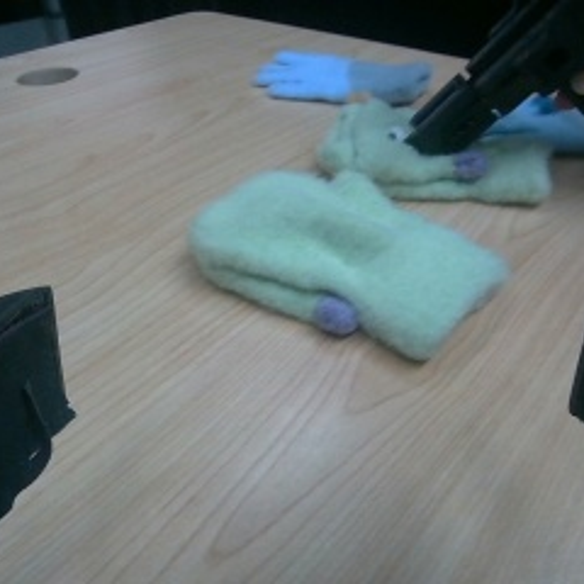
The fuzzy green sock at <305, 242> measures 10.4 cm across.
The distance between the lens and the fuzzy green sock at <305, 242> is 20.1 cm.
